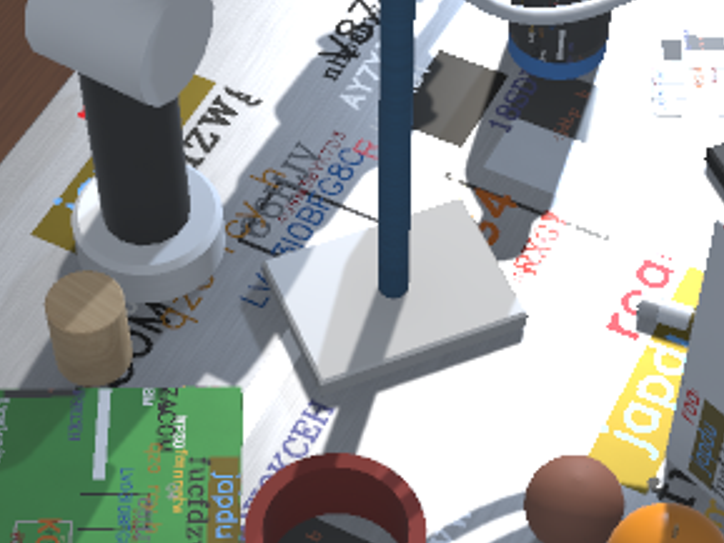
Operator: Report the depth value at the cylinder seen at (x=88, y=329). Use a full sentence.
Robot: The camera sees the cylinder seen at (x=88, y=329) at a depth of 44.6 inches.
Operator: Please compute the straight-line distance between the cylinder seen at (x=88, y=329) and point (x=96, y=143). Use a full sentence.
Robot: Taking depth into account, the cylinder seen at (x=88, y=329) and point (x=96, y=143) are 4.0 inches apart.
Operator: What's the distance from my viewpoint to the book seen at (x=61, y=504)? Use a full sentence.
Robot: Looking through the camera, the book seen at (x=61, y=504) is about 43.4 inches away.
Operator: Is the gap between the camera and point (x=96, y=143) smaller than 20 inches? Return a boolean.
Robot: False
